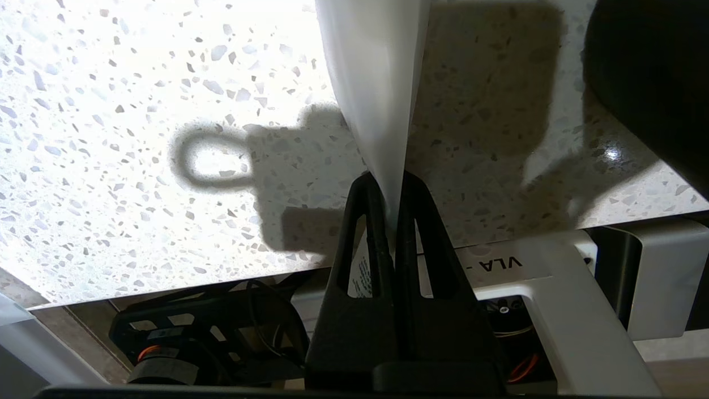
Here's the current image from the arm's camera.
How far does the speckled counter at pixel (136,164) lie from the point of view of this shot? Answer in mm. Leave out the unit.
131
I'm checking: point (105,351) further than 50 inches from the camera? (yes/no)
no
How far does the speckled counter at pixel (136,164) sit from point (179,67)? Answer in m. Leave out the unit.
0.042
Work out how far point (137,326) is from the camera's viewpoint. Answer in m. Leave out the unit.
0.405
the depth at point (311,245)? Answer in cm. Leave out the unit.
14.9
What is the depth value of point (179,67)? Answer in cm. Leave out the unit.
11.2
